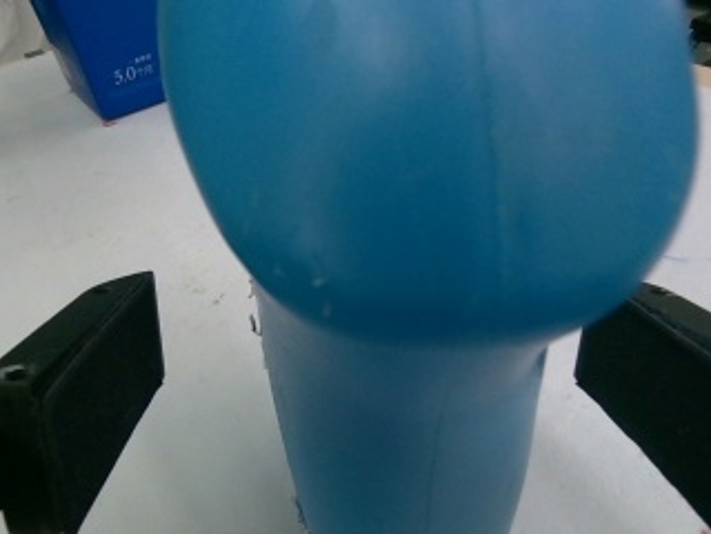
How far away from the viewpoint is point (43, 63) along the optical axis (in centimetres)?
47.4

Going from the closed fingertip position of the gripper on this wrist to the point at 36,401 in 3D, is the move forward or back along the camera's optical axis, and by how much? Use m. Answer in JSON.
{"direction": "back", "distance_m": 0.055}

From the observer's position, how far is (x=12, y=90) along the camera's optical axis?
428mm

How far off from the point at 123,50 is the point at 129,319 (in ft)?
1.130

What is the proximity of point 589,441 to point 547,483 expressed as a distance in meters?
0.024

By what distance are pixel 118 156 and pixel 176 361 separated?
0.196m

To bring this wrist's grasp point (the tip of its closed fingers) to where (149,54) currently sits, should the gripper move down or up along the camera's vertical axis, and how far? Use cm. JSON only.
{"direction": "up", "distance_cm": 17.3}

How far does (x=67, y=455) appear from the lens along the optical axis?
0.204 ft

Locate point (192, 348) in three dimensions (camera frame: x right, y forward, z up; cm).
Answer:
(-7.2, 20.8, -3.6)

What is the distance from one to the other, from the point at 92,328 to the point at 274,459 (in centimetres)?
11.8

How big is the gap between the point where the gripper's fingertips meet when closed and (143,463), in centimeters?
11.7

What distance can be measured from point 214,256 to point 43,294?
89mm

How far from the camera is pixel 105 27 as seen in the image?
0.335 meters

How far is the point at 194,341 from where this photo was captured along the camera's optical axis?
0.211 m

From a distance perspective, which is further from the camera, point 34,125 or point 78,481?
point 34,125

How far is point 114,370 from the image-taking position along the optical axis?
76 millimetres

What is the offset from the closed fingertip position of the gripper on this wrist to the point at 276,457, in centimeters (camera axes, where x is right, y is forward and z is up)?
(-3.0, 6.1, -6.1)

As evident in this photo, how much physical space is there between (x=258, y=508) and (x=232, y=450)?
0.024m

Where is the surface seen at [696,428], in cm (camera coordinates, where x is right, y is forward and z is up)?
(5.1, 7.5, -2.4)

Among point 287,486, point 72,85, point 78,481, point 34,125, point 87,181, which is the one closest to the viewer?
point 78,481

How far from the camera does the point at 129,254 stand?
0.254 metres

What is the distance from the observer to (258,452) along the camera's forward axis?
174 millimetres

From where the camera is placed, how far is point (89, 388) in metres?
0.069

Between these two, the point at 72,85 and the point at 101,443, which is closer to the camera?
the point at 101,443

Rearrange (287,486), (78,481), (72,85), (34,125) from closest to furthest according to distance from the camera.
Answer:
(78,481) → (287,486) → (34,125) → (72,85)

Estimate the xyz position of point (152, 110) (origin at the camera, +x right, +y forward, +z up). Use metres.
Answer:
(-0.166, 0.381, 0.128)

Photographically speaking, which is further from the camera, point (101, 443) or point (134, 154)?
point (134, 154)
